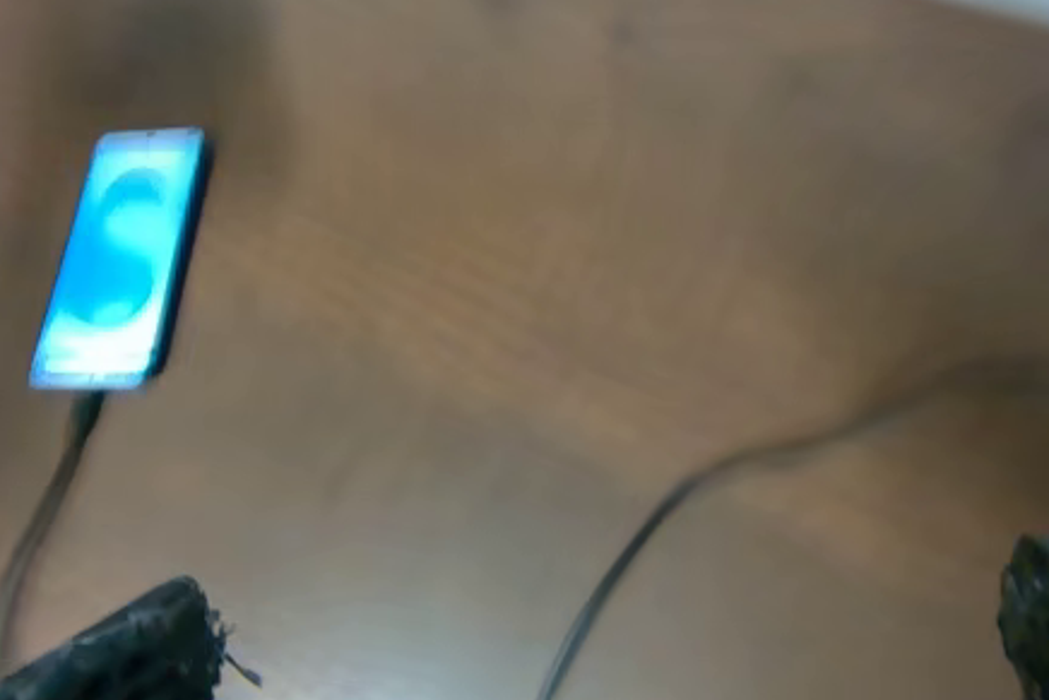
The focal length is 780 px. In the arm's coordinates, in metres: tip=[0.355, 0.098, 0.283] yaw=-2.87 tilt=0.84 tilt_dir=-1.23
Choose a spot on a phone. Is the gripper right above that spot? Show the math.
Phone: at (99, 352)
Where the gripper would land: (629, 663)
Offset right in the picture ≈ -0.293 m
Offset up in the picture ≈ 0.157 m
Picture right, in the arm's axes = (cos(yaw), sin(yaw)) = (cos(-2.87), sin(-2.87)) = (-0.963, -0.268)
Picture up, in the arm's axes = (-sin(yaw), cos(yaw)) = (0.268, -0.963)
Move = offset right * picture right + offset up * picture up = -0.293 * (-0.963, -0.268) + 0.157 * (0.268, -0.963) = (0.324, -0.073) m
Goal = tip + move = (0.355, 0.098) + (0.324, -0.073) = (0.679, 0.025) m
Distance to move = sqrt(0.324^2 + (-0.073)^2) = 0.332 m
Lined up (within 0.02 m)? 0.332 >= 0.02, so no
